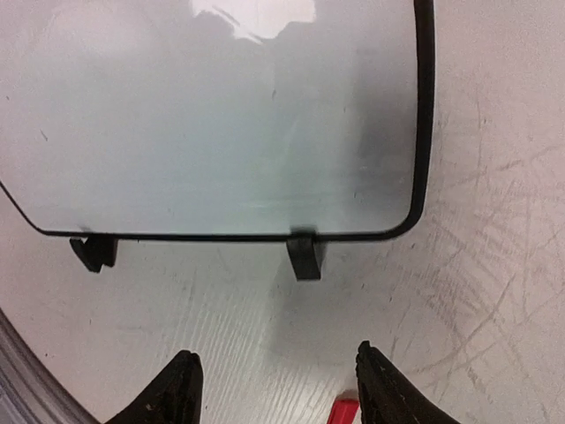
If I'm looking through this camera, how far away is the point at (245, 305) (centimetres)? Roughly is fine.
18 cm

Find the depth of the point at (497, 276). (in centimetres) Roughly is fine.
15 cm

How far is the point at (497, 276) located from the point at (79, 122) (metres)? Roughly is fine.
0.25 m

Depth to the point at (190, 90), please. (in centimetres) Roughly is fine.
11 cm

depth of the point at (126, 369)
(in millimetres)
191 mm

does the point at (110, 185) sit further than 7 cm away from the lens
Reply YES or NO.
YES

